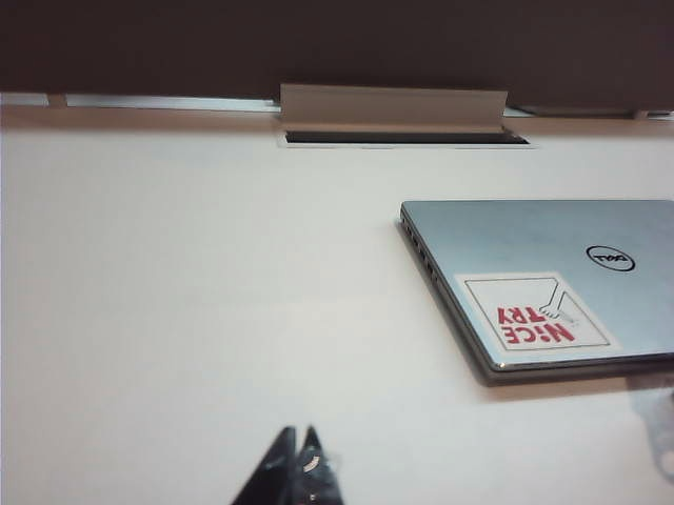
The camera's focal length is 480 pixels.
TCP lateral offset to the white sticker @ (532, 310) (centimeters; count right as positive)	14
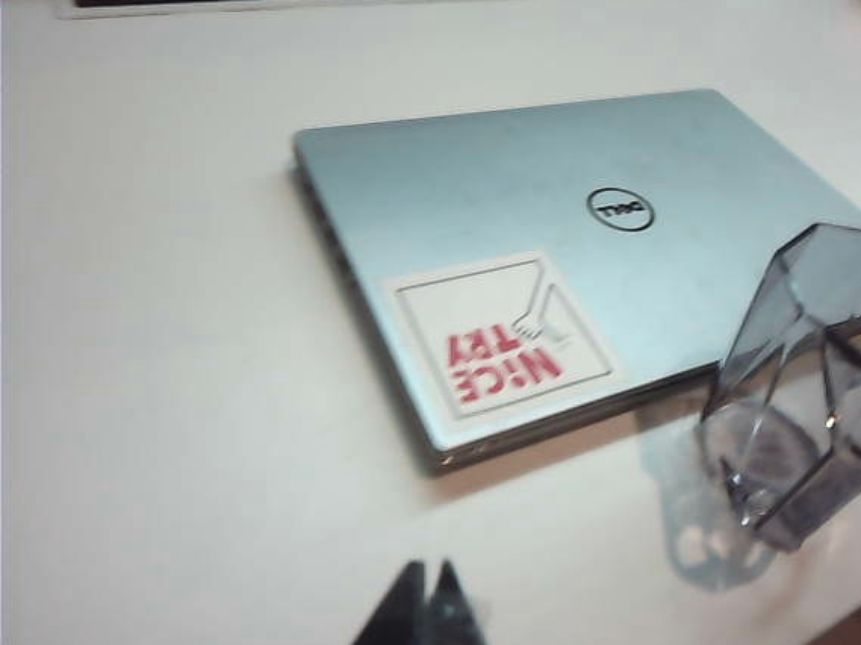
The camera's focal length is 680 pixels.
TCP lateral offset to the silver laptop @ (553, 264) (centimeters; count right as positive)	4
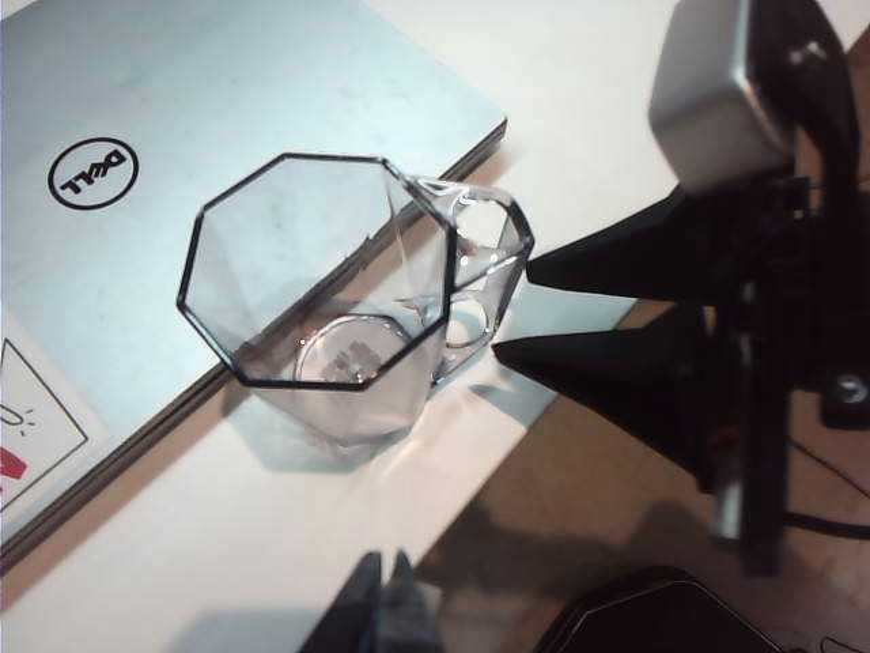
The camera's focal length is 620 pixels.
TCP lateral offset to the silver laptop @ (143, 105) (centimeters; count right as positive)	-14
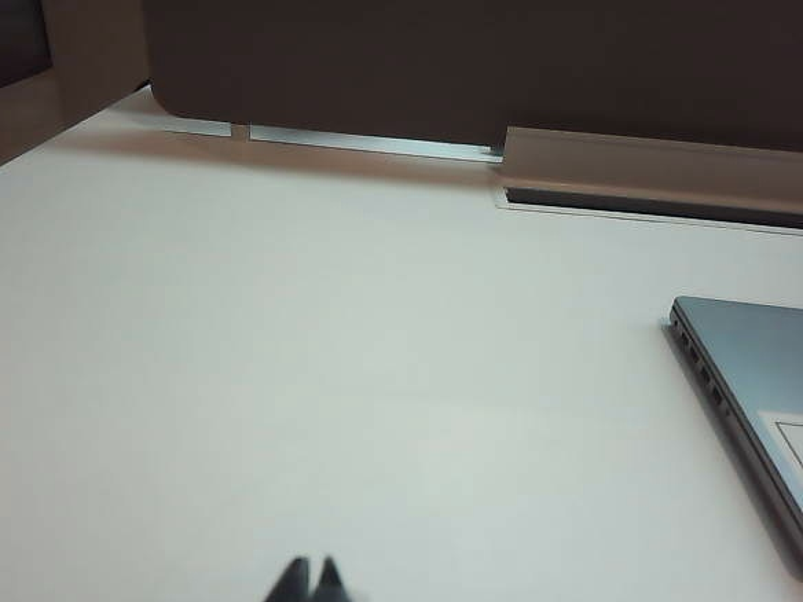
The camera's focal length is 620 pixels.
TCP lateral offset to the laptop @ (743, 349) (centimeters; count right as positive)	24
